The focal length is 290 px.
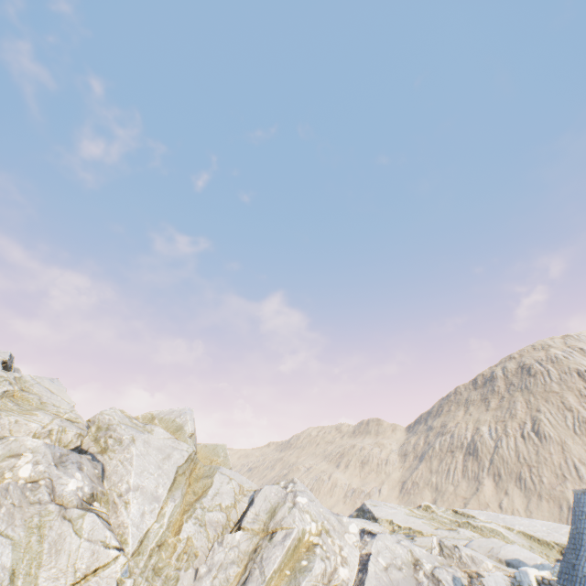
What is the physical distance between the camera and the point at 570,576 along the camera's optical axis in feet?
36.4

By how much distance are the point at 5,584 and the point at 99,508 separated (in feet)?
12.7

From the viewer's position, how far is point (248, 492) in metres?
21.0

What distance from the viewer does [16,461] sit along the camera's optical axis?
1441 centimetres

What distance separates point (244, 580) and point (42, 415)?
15.0 m

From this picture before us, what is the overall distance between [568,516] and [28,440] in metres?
66.3

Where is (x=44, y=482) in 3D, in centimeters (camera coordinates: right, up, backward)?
(-1202, -919, -1417)

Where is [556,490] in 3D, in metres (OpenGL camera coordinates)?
(43.18, -32.37, -48.06)

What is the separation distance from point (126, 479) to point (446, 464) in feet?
245

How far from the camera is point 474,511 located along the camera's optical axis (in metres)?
26.7

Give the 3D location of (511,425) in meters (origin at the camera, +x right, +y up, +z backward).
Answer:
(49.89, -30.23, -66.94)

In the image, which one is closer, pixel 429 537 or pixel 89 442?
pixel 89 442

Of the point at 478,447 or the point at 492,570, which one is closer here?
the point at 492,570

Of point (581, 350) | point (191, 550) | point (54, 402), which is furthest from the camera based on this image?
point (581, 350)

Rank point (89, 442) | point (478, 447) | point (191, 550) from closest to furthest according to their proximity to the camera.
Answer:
point (191, 550) < point (89, 442) < point (478, 447)

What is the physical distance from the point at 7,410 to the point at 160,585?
1275cm

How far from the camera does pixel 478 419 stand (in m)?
77.0

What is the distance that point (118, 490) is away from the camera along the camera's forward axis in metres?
15.9

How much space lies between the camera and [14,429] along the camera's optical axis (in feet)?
53.3

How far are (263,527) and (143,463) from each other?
7969 mm

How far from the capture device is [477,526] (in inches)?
974

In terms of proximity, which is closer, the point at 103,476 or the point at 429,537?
the point at 103,476

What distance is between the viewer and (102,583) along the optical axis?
12.5 m
